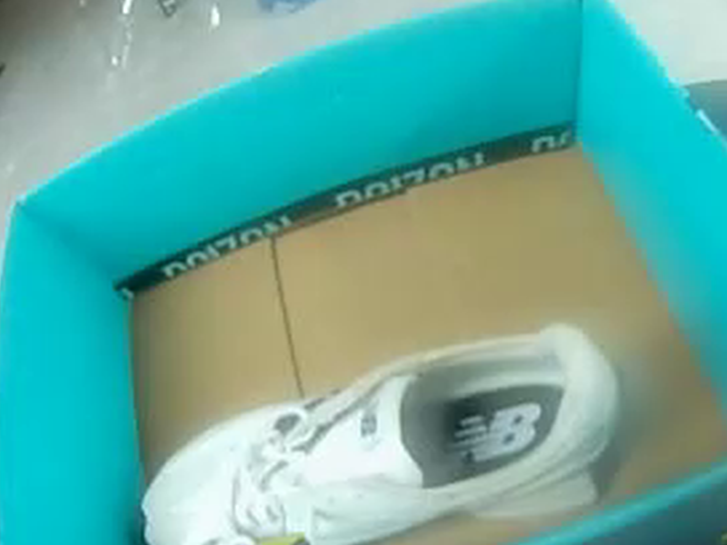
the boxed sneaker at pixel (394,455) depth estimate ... 23 centimeters.
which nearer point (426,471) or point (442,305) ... Point (426,471).
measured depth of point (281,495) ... 26 centimeters.
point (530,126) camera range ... 40 centimeters.
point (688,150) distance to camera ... 25 centimeters.
